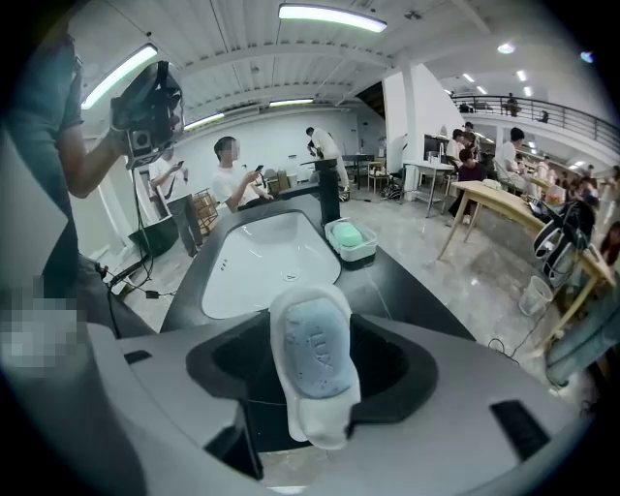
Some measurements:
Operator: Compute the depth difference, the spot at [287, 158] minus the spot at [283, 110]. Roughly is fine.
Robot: 1.1m
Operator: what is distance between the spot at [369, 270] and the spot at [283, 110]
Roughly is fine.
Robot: 5.4m
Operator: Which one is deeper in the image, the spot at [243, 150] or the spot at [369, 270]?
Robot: the spot at [243, 150]
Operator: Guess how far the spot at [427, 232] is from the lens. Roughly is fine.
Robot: 1.6m
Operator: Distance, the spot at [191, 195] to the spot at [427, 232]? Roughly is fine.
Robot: 3.3m
